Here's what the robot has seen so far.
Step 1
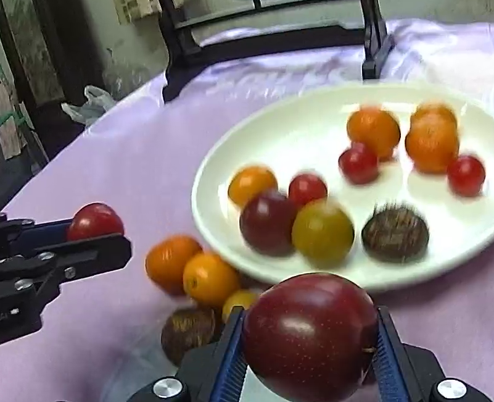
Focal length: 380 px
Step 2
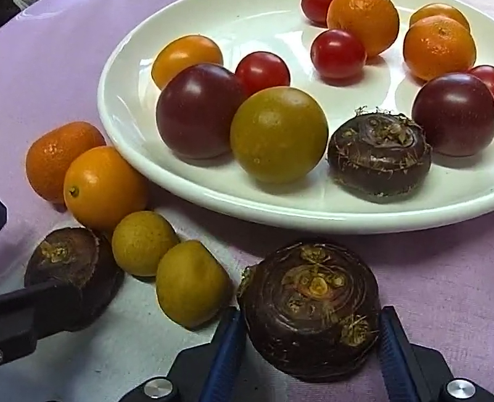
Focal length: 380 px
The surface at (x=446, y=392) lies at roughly 7 centimeters from the camera.
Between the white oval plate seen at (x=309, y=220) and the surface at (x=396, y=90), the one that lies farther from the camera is the surface at (x=396, y=90).
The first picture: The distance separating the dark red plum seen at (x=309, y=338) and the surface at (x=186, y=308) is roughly 15 centimeters.
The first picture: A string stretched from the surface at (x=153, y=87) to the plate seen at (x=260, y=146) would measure 40 centimeters.
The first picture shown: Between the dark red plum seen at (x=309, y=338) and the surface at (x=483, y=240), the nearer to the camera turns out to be the dark red plum seen at (x=309, y=338).
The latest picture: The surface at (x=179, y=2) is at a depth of 25 centimeters.
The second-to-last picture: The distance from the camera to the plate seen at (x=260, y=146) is 36 centimeters.
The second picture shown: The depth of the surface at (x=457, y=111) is 13 centimeters.
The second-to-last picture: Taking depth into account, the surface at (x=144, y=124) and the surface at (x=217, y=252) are 37 centimeters apart.
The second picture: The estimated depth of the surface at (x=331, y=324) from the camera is 10 centimeters.
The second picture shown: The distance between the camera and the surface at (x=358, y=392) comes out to 11 centimeters.
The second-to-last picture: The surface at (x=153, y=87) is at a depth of 68 centimeters.
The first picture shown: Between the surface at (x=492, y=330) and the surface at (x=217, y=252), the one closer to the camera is the surface at (x=492, y=330).
